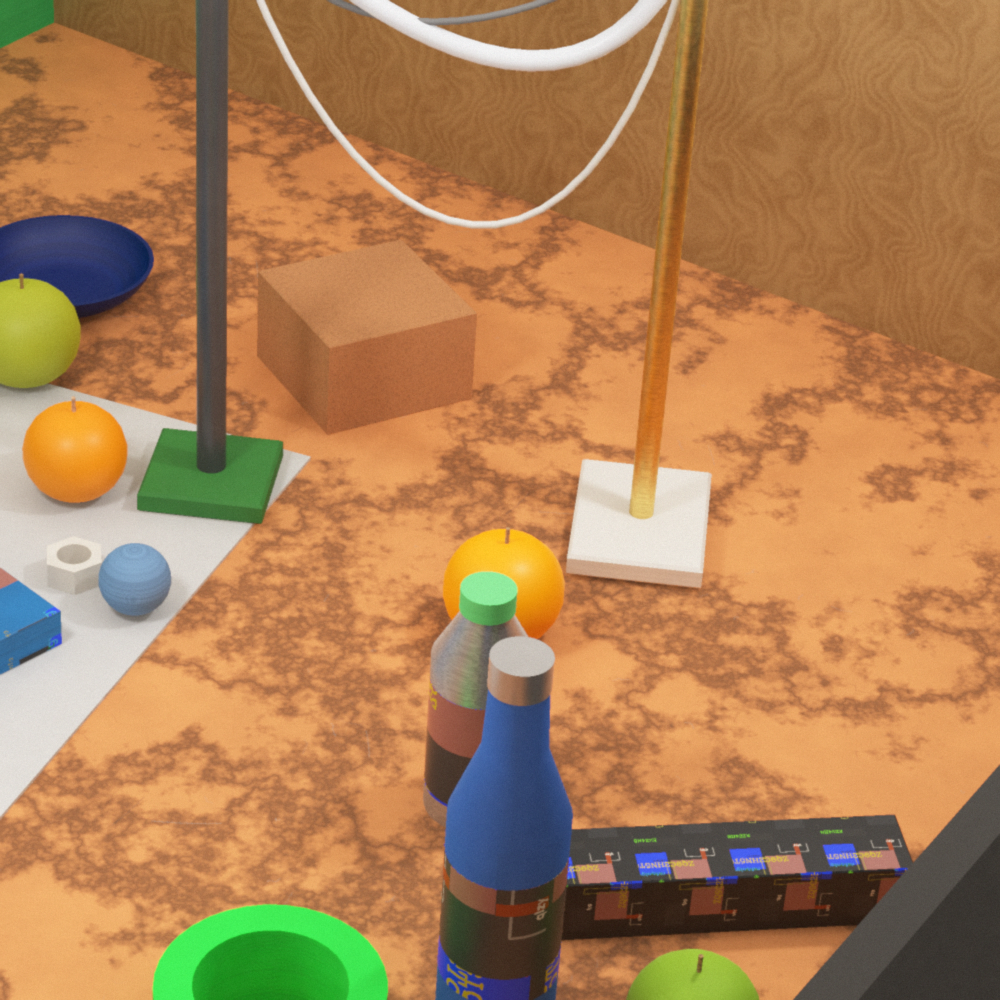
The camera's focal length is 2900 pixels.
### Camera-to-bowl at (77, 259) range in m?
2.04 metres

### Compute the depth of the box at (365, 336) in camera coordinates. I need it in m.
1.86 metres

### Okay, the point at (246, 251) versus the point at (770, 826): which one's closer to the camera?
the point at (770, 826)

### What depth does the camera see the nut at (73, 565) at in m?
1.72 metres

### Tell me how far into the scene the point at (573, 891) sits, measured from the camera. I need it in m.
1.49 metres

